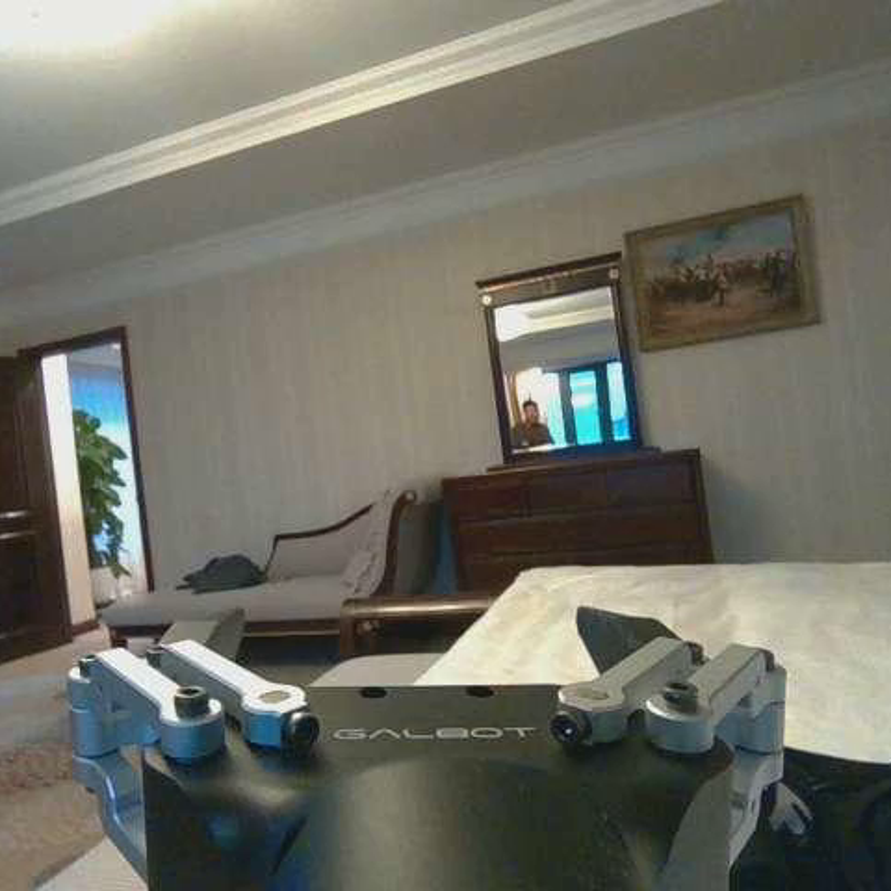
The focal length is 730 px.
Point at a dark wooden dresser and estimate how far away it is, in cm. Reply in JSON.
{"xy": [619, 509], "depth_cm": 317.9}
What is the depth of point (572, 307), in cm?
366.0
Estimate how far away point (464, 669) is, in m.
1.168
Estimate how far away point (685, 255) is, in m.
3.503
